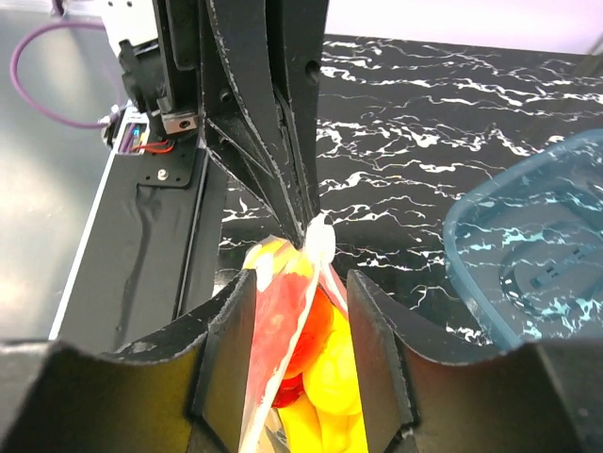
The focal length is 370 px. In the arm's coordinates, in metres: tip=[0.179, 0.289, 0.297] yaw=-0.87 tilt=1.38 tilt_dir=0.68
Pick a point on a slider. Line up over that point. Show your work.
Slider: pixel (318, 241)
Going straight down, the gripper lands at: (279, 376)
Error right in the image ~ 0.008 m
Error up in the image ~ 0.019 m
Image right, in the arm's axes = (cos(yaw), sin(yaw)) = (cos(-0.87), sin(-0.87)) = (0.645, -0.764)
Image up, in the arm's axes = (-sin(yaw), cos(yaw)) = (0.764, 0.645)
Move = error right * image right + error up * image up = 0.008 * (0.645, -0.764) + 0.019 * (0.764, 0.645) = (0.020, 0.006) m
Goal = tip + move = (0.179, 0.289) + (0.020, 0.006) = (0.199, 0.295) m
Length of the move = sqrt(0.020**2 + 0.006**2) = 0.021 m
Lined up already (within 0.02 m)? 0.021 >= 0.02, so no
